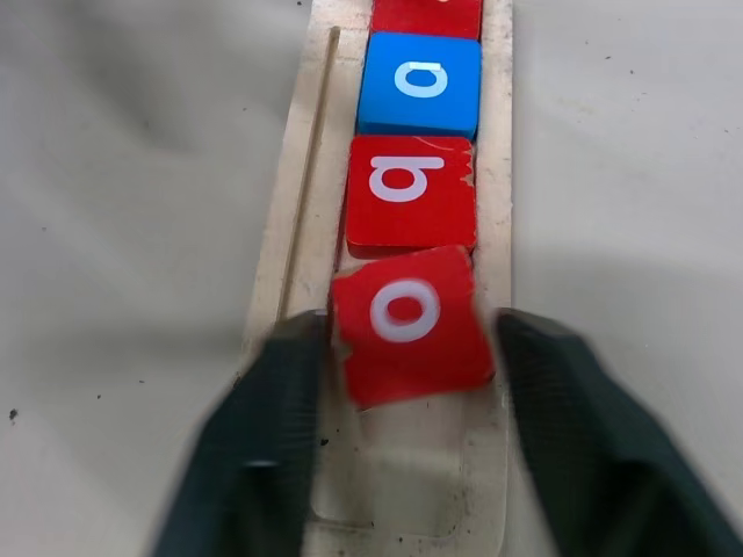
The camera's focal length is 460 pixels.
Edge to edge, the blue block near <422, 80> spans 3.1 cm.
